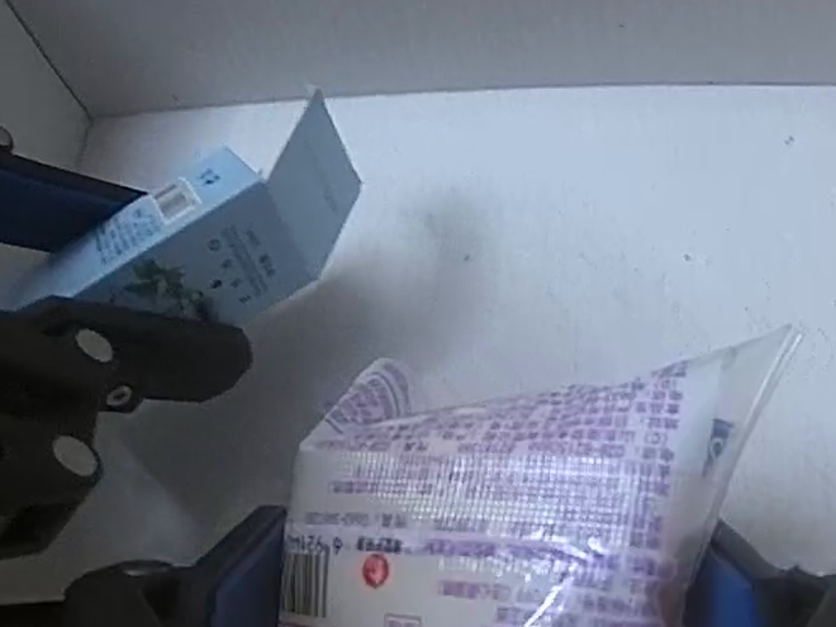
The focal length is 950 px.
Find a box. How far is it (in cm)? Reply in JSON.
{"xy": [215, 243], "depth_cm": 17.6}
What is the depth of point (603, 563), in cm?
10.8
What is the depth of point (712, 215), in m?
0.225
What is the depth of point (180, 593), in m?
0.098
